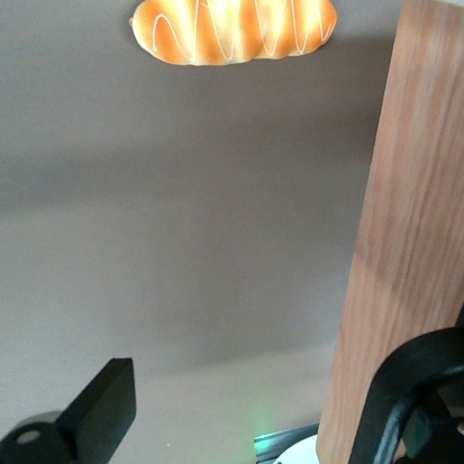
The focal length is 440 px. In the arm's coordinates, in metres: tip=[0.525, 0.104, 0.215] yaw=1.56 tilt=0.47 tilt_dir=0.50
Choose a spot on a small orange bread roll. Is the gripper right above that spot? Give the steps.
Small orange bread roll: pixel (235, 11)
Where the gripper would land: (206, 123)
Error right in the image ≈ 0.025 m
Error up in the image ≈ 0.087 m
Image right, in the arm's axes = (cos(yaw), sin(yaw)) = (cos(1.56), sin(1.56)) = (0.011, 1.000)
Image up, in the arm's axes = (-sin(yaw), cos(yaw)) = (-1.000, 0.011)
Move = error right × image right + error up × image up = 0.025 × (0.011, 1.000) + 0.087 × (-1.000, 0.011) = (-0.087, 0.026) m
New position = tip + move = (0.525, 0.104) + (-0.087, 0.026) = (0.438, 0.130) m
Distance to move = √((-0.087)² + 0.026²) = 0.091 m
Lined up (within 0.02 m)? 0.091 ≥ 0.02, so no
